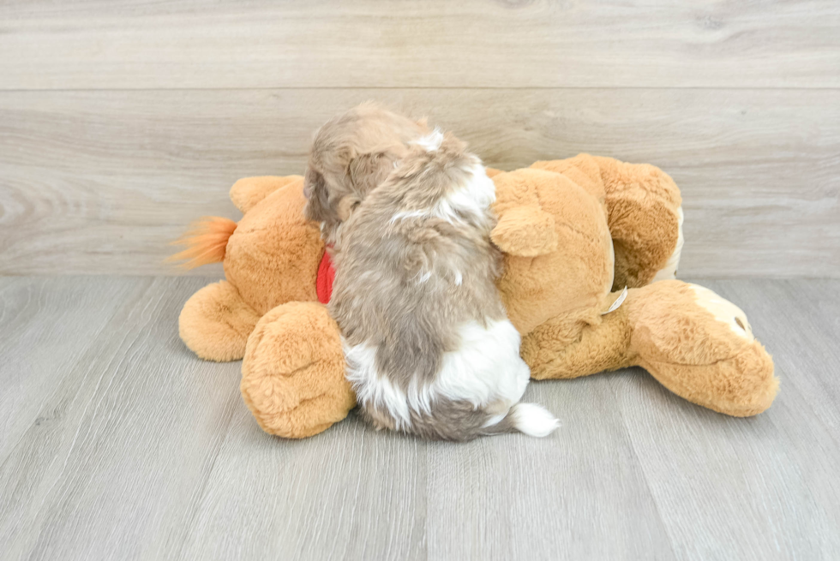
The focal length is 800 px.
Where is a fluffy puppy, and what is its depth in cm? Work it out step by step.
Position in the image: (426, 296)
Opposite edges: (387, 134), (459, 438)
Size in pixels = √((459 - 387)² + (438 - 134)²) = 312 px
True size ≈ 21.5 cm
Distance from the camera = focal length × true size / size in pixels = 800 × 21.5 / 312 = 55.1 cm
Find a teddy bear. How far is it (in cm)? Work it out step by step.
Position in the image: (543, 287)
Opposite edges: (183, 308), (731, 304)
Size in pixels = √((731 - 183)² + (308 - 304)²) = 548 px
True size ≈ 41.8 cm
Distance from the camera = focal length × true size / size in pixels = 800 × 41.8 / 548 = 61.0 cm
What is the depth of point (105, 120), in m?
0.725
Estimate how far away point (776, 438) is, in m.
0.582
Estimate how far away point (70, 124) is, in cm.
73.0
